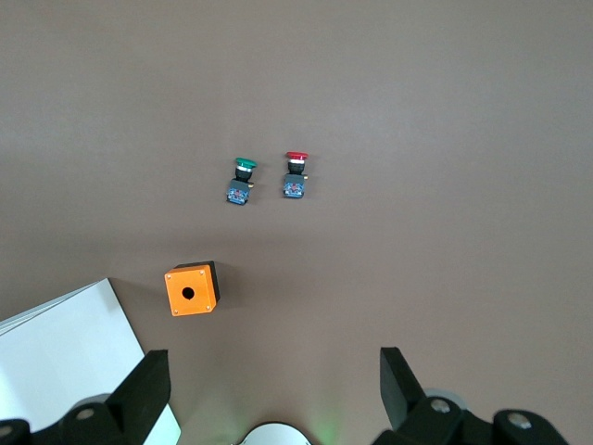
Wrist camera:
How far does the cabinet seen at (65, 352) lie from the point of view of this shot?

20.3 inches.

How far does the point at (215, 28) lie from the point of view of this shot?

24.1 inches.

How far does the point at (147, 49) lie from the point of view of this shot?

24.5 inches.

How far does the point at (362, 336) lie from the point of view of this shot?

27.2 inches.

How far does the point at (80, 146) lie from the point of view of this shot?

25.7 inches.

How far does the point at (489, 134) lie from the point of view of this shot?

24.6 inches.

